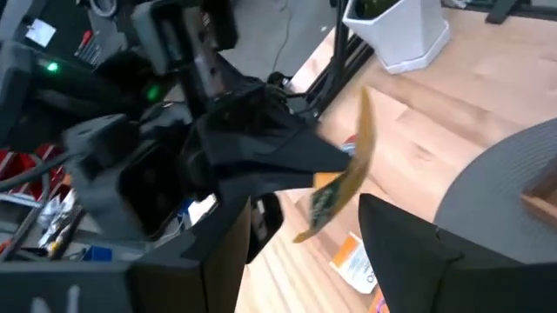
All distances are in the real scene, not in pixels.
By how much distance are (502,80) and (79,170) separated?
1.674 feet

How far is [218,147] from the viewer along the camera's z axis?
0.158 m

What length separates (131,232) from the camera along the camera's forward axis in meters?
0.154

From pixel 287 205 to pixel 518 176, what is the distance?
0.376 m

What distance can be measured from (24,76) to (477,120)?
493mm

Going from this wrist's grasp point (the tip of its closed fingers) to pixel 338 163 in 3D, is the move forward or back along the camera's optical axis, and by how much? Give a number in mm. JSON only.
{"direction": "forward", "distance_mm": 32}

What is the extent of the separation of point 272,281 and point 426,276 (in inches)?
19.90

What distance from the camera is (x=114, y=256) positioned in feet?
9.926

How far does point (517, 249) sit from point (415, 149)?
184 mm

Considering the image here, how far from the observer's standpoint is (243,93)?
0.169 meters

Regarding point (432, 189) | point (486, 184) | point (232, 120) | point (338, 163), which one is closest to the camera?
point (338, 163)

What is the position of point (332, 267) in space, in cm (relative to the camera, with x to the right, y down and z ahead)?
(8.4, 17.7, 45.9)

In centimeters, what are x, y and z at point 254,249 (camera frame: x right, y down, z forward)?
(-2.2, 7.4, 23.2)

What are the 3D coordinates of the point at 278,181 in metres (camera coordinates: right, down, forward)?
(-0.002, 0.013, 0.163)

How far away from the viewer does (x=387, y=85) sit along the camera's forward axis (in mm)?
537

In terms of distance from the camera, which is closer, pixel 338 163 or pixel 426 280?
pixel 426 280

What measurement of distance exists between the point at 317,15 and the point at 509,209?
251.8 centimetres

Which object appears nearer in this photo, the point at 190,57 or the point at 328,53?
the point at 190,57

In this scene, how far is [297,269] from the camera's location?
19.77 inches

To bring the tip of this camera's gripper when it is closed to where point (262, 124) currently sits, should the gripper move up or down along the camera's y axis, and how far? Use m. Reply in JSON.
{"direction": "up", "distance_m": 0.041}

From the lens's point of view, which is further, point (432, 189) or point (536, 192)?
point (432, 189)

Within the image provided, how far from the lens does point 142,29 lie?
0.138 metres

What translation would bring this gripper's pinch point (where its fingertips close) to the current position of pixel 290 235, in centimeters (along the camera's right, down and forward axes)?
(0.8, 12.8, 43.6)

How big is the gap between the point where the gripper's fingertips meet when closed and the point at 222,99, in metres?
0.090

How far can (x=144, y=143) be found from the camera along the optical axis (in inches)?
6.54

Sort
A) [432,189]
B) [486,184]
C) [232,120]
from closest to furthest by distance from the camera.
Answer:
[232,120] < [486,184] < [432,189]

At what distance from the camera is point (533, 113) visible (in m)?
0.359
